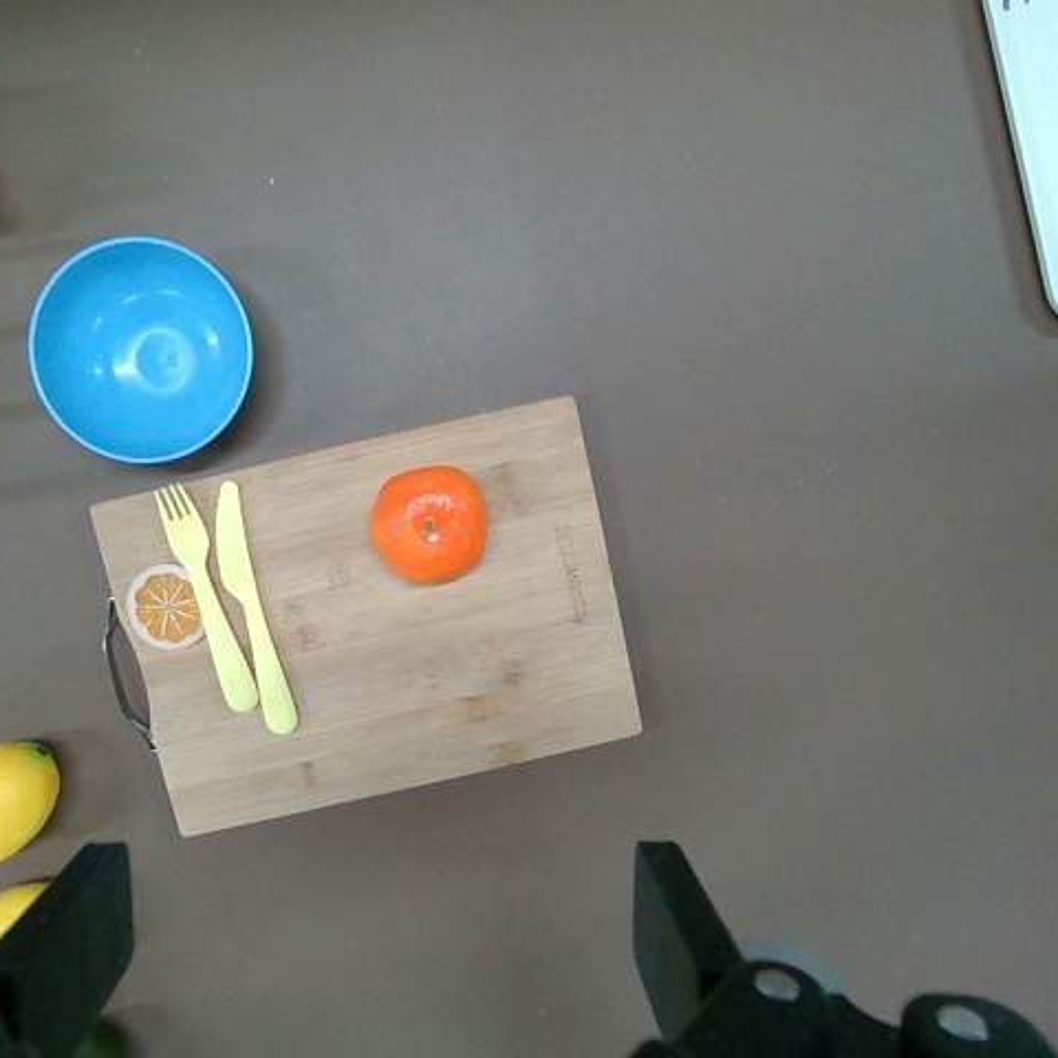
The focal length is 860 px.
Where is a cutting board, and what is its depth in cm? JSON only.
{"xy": [488, 671], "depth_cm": 58.3}
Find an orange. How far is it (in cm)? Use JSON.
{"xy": [428, 508], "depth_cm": 51.9}
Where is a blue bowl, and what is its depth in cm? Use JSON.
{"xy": [139, 331], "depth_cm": 55.2}
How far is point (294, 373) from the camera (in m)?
0.571
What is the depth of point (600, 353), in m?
0.575
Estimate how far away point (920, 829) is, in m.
0.613
